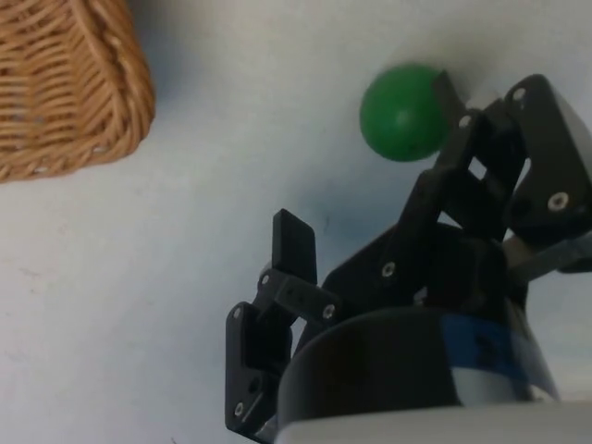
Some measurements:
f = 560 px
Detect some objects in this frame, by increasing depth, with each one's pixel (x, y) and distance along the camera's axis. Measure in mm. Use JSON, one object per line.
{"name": "brown wicker basket", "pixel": [77, 91], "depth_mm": 226}
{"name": "green ball", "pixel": [401, 117], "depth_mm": 244}

